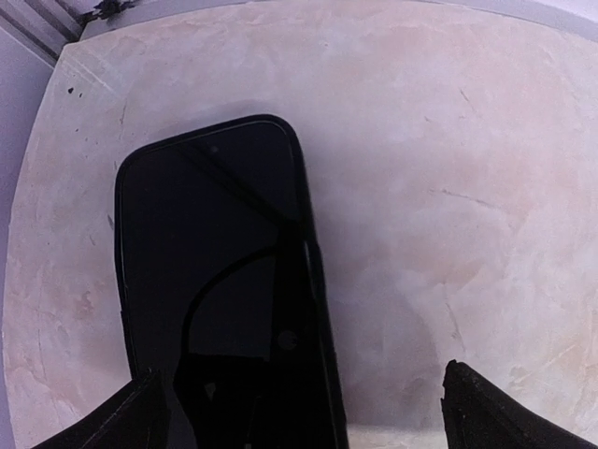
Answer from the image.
Relative to the camera, the black phone near (215, 281) sits at a depth of 0.108 m.
The estimated distance from the black phone near (215, 281) to pixel (212, 311) is 0.011 m.
The range from the camera to pixel (249, 142) is 0.114 m.
